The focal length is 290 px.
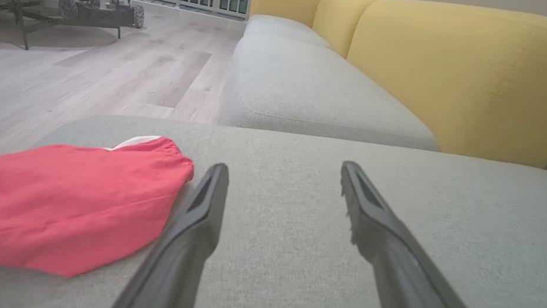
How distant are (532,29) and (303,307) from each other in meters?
0.816

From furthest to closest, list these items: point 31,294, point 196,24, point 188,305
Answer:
1. point 196,24
2. point 31,294
3. point 188,305

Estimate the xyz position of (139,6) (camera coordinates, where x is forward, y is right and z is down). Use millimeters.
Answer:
(2675, -1271, -1402)

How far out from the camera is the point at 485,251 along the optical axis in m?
0.304

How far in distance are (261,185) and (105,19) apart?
107.33 inches

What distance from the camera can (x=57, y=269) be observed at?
20.5cm

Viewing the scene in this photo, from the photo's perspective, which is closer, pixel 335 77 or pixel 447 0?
pixel 335 77

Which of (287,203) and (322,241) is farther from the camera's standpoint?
(287,203)

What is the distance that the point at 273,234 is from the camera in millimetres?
278

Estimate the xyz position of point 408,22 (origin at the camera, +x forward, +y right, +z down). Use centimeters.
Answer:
(106.1, 52.3, -51.0)

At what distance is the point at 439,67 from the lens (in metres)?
0.846

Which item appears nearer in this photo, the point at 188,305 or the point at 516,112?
the point at 188,305

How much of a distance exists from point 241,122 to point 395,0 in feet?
3.701

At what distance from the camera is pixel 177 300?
0.209 feet

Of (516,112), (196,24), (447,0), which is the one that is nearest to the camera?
(516,112)

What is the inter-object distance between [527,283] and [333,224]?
207 mm

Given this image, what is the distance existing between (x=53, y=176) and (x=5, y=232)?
0.051m

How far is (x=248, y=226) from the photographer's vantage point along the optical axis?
282 mm

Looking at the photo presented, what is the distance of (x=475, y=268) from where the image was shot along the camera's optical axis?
0.280 m

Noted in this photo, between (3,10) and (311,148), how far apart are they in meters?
3.128

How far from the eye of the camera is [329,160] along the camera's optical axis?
0.426 m

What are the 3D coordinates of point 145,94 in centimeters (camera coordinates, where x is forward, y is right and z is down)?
(144.8, -64.2, -30.3)

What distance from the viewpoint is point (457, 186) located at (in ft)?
1.373
